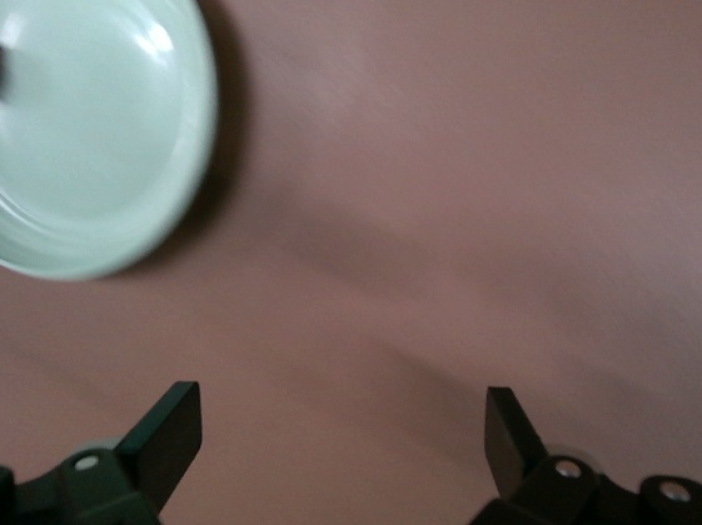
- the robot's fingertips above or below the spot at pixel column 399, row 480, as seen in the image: Above
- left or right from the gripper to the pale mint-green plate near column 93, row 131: Left
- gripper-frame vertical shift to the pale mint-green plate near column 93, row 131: Up: 10.8 centimeters
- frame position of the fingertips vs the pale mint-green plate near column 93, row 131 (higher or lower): Lower
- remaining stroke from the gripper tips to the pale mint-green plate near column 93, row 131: 11.6 centimeters
